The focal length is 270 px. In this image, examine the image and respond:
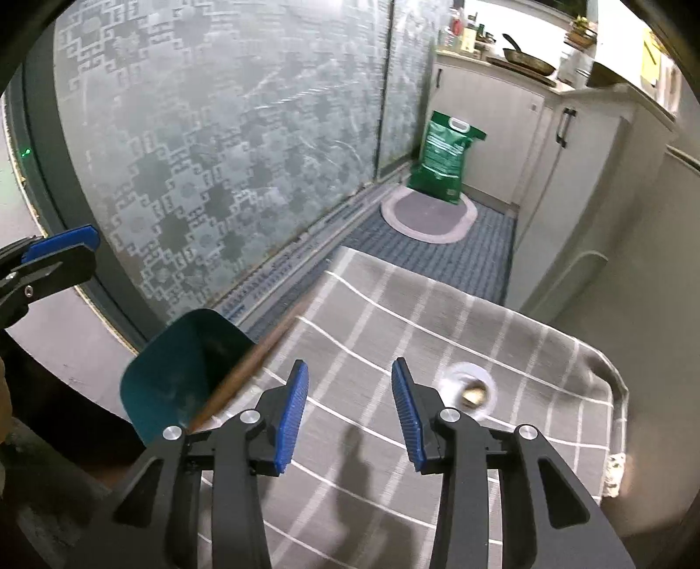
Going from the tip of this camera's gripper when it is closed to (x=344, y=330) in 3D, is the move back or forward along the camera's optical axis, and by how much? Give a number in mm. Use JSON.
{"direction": "forward", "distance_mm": 49}

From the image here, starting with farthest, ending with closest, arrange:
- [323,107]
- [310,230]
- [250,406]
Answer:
[310,230] → [323,107] → [250,406]

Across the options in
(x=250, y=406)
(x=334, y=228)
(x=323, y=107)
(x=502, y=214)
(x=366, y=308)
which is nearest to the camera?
(x=250, y=406)

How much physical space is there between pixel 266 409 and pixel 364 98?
0.864 m

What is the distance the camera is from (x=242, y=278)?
0.624 meters

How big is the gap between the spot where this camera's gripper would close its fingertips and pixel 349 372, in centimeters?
4.1

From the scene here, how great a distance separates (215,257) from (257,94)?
1.141 ft

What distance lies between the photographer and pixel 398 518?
10.3 cm

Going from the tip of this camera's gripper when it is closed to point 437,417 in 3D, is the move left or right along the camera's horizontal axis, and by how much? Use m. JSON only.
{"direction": "right", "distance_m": 0.027}

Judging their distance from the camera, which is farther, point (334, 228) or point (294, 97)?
point (334, 228)

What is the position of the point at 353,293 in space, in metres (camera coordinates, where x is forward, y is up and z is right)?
(0.192, 0.001, 0.003)

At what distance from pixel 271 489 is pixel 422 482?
8.4 centimetres

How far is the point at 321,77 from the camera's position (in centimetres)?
48.2

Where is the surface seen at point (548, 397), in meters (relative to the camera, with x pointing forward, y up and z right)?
(0.149, -0.077, 0.149)

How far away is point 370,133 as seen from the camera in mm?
797

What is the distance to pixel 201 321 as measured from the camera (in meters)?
0.400

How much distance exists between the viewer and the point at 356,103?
2.117 ft

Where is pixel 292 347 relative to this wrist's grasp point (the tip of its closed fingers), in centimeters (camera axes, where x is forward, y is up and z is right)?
(3.4, 0.4, -3.7)

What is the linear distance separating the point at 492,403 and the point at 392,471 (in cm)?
7.7

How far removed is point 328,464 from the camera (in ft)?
0.415

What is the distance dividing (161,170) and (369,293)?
38.9 cm

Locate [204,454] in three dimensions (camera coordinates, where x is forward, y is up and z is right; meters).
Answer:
(0.061, -0.047, -0.043)

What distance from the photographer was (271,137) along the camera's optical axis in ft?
1.573

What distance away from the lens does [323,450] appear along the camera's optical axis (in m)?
0.133

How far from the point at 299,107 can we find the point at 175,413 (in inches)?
27.61

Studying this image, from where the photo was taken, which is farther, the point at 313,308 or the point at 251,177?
the point at 251,177

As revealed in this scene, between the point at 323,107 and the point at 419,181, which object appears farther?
the point at 419,181
